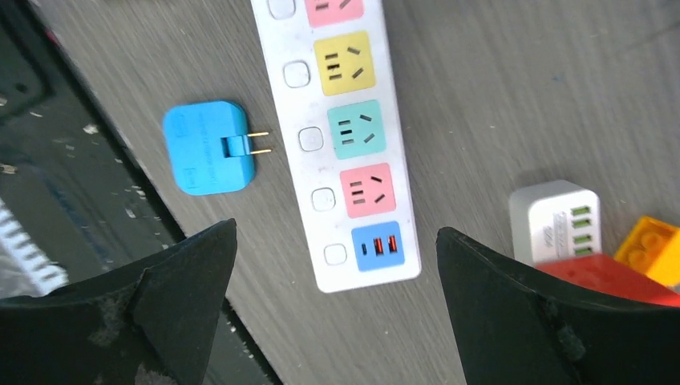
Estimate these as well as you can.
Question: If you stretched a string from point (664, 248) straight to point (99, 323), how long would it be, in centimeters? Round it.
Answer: Looks like 33 cm.

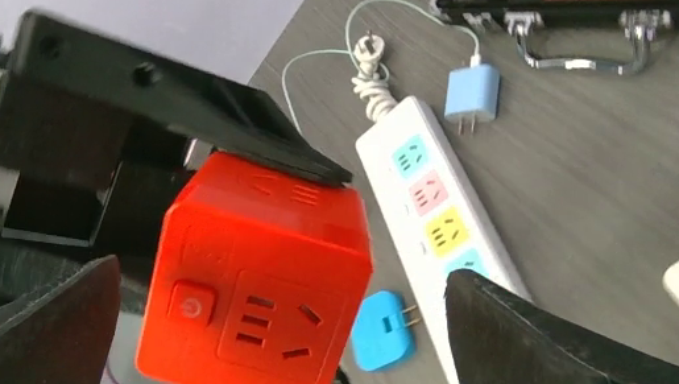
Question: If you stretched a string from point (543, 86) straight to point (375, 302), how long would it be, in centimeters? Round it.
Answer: Looks like 24 cm.

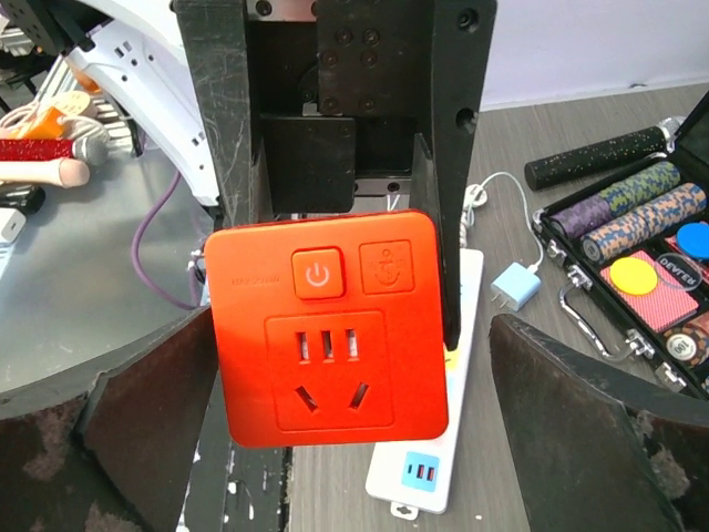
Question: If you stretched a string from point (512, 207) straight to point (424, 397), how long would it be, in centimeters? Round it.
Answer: Looks like 58 cm.

